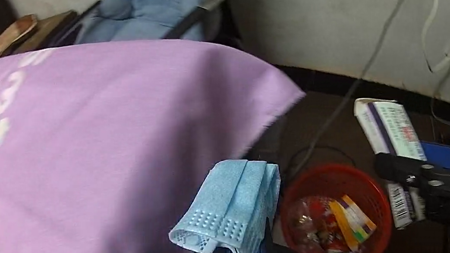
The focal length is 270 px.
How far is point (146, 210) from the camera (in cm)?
13.7
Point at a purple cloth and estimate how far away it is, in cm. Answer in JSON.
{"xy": [62, 175], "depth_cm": 14.3}
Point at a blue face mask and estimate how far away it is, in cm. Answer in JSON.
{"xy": [234, 202], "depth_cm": 10.7}
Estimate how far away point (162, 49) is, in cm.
18.8
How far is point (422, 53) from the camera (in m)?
0.786
